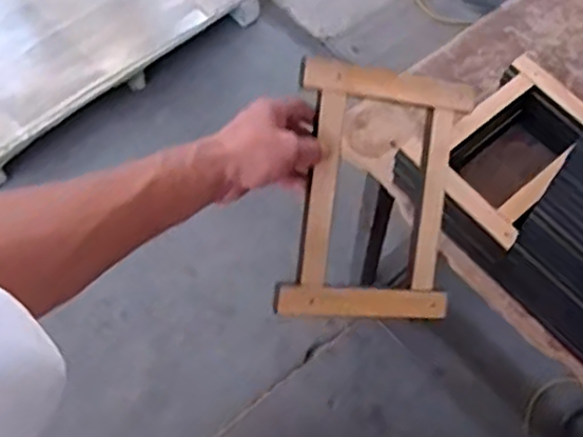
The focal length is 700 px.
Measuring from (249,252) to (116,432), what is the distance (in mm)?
483

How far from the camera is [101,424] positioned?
4.779ft

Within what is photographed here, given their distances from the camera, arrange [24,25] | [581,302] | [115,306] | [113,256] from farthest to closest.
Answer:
1. [24,25]
2. [115,306]
3. [581,302]
4. [113,256]

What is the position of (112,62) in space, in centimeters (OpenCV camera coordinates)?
(-46.9, -41.0, 185.4)

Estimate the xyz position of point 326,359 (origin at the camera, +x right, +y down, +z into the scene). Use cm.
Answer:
(7.7, 31.1, 153.0)

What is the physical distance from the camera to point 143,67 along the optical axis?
1872mm

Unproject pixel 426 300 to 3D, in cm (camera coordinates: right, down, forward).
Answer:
(13.1, 8.0, 66.9)

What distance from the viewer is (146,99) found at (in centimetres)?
195.2

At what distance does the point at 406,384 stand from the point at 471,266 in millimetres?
649

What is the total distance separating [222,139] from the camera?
0.545 metres

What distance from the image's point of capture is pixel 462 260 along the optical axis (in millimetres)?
856

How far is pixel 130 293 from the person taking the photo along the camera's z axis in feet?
5.165

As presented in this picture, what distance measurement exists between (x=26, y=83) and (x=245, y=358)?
94.2cm

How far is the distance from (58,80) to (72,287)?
4.898 feet

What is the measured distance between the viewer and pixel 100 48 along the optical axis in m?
1.899

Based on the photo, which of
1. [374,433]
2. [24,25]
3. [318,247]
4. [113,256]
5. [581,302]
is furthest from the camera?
[24,25]

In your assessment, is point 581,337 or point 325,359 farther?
point 325,359

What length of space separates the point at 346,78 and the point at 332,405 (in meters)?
0.996

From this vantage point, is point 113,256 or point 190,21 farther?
point 190,21

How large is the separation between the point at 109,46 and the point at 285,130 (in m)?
1.462

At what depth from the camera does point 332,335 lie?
1.547 m

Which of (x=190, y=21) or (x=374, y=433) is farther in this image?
(x=190, y=21)

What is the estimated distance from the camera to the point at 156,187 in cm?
50.0
